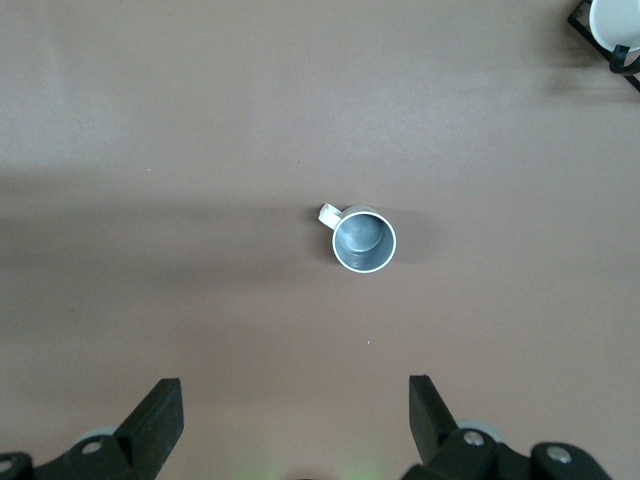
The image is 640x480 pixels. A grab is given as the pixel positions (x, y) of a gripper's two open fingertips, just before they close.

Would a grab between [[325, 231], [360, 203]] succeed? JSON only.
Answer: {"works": true}

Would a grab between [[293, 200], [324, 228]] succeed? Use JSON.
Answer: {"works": false, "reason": "slips"}

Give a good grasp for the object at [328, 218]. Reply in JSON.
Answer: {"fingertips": [[317, 204], [343, 234]]}

